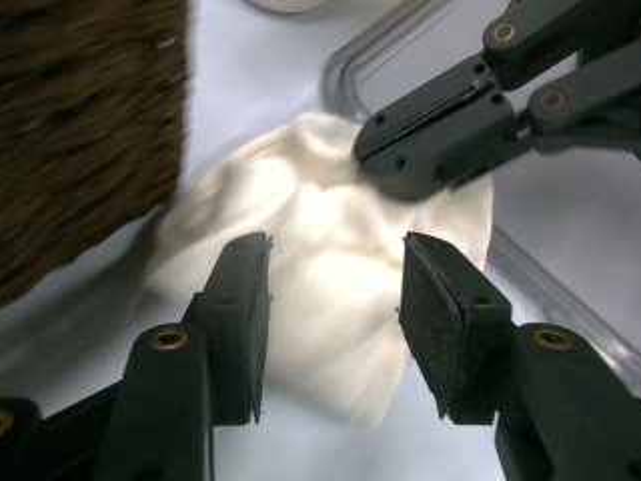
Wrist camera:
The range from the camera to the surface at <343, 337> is 11 centimetres.
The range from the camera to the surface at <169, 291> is 12 centimetres.
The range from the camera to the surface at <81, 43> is 7 centimetres.
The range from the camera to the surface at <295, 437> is 12 centimetres.
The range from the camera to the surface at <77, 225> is 11 centimetres.
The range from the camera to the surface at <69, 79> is 7 centimetres.
